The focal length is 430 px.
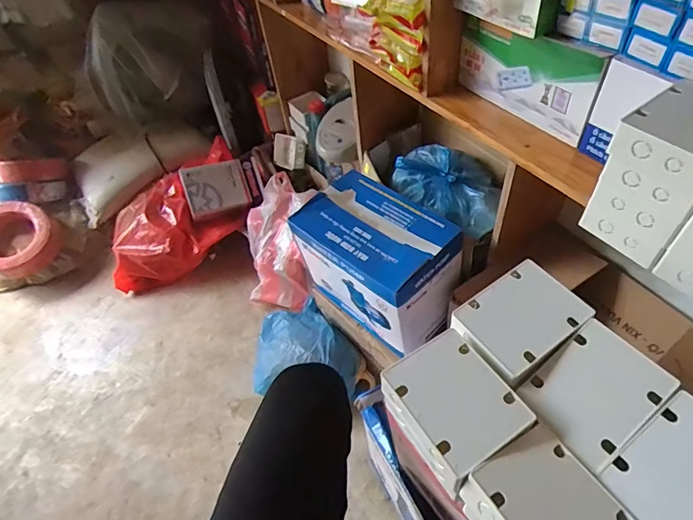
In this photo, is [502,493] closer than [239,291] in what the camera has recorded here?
Yes

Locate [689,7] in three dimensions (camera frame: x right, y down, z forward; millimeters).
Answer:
(393, -289, 466)

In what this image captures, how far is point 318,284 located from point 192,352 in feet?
1.680

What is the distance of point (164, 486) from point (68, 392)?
479 millimetres

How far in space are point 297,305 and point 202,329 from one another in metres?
0.323

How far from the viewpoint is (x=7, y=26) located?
1757 mm

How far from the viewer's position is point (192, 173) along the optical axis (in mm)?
1390

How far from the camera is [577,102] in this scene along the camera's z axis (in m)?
0.627

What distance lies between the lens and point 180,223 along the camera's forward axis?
1.424m

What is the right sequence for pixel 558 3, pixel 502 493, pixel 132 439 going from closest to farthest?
pixel 502 493 → pixel 558 3 → pixel 132 439

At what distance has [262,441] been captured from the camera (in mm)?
575

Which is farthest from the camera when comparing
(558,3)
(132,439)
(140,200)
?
(140,200)

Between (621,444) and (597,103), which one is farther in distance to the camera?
(597,103)

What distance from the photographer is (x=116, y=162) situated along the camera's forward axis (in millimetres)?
1740

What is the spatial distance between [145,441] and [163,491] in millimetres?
165

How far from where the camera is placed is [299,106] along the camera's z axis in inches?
60.69

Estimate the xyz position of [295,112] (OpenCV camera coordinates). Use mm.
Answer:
(-177, -525, 1561)

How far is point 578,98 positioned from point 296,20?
801 mm

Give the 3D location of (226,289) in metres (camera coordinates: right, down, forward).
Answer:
(-0.392, 0.098, 1.468)

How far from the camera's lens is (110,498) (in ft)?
3.607

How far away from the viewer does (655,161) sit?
43.2 cm

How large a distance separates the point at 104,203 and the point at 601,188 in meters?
1.760

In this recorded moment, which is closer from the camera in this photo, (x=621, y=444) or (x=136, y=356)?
(x=621, y=444)
